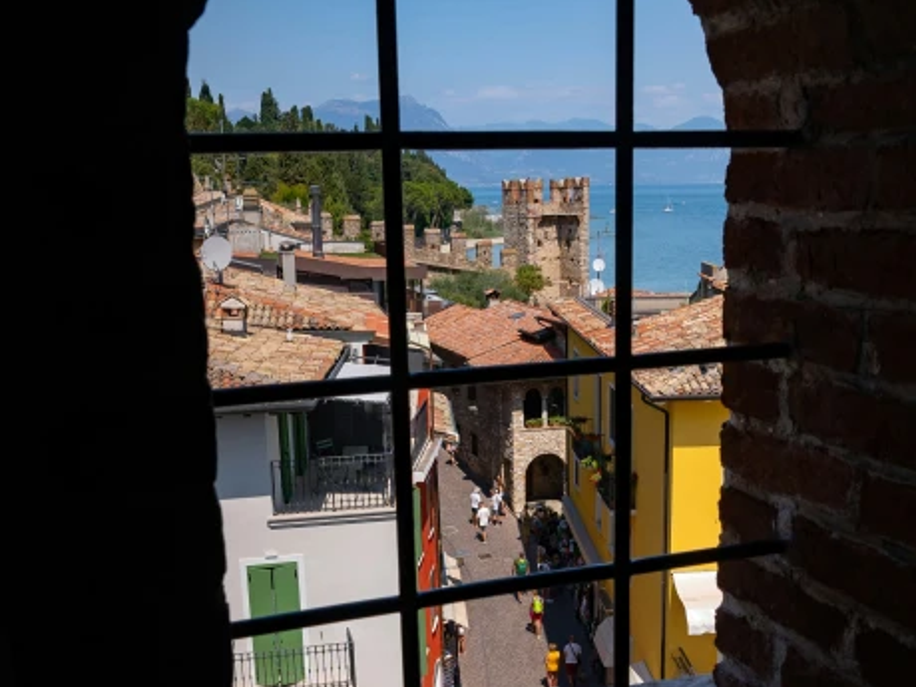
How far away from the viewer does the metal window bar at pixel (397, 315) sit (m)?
1.83 m

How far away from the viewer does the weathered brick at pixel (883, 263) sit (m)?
1.93 m

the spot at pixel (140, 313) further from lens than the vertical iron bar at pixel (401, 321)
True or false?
false

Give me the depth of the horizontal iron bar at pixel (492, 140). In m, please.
1.85 m

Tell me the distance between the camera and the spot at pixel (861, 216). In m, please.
1.96 m

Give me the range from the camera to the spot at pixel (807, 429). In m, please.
2.10 m

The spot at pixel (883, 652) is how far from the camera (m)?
1.99 m

